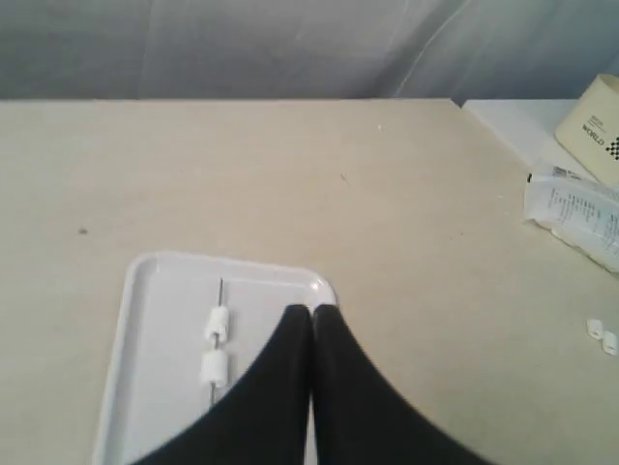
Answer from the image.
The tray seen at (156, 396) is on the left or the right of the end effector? Left
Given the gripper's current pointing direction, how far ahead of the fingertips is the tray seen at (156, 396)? About 7.1in
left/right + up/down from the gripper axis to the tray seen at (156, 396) Left by 4.4in and down by 7.0in
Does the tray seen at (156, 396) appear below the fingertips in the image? Yes
